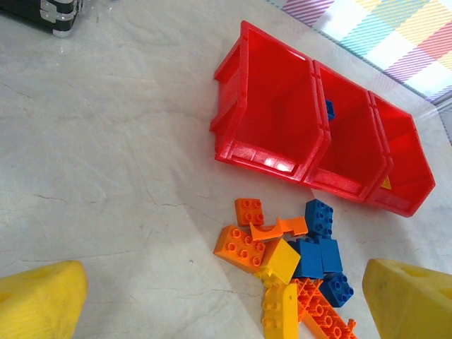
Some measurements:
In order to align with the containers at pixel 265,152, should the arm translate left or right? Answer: Confirmed: right.
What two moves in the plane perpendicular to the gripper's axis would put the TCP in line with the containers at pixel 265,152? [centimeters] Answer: It's 5.0 cm to the right and 5.1 cm down.
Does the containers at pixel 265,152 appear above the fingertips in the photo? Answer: Yes.
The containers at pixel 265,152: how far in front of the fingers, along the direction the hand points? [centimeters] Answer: The containers at pixel 265,152 are 23.3 cm ahead.
